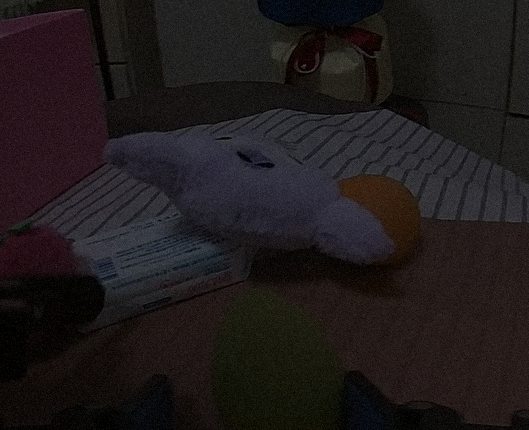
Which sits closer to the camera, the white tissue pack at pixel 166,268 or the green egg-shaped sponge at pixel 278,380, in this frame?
The green egg-shaped sponge.
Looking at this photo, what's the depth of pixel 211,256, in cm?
21.2 centimeters.
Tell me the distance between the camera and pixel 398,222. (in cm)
20.4 centimeters.
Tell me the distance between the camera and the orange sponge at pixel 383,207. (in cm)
20.3 centimeters.
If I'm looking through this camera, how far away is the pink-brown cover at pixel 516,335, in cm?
18.4 centimeters.
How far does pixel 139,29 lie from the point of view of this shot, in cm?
120.8 centimeters.
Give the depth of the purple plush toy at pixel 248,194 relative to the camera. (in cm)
18.8 centimeters.
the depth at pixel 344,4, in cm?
64.9 centimeters.
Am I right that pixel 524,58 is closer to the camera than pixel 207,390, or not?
No.
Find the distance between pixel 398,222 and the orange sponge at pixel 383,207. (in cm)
0.9 centimeters.
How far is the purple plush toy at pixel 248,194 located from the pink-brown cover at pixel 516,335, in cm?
12.4 centimeters.
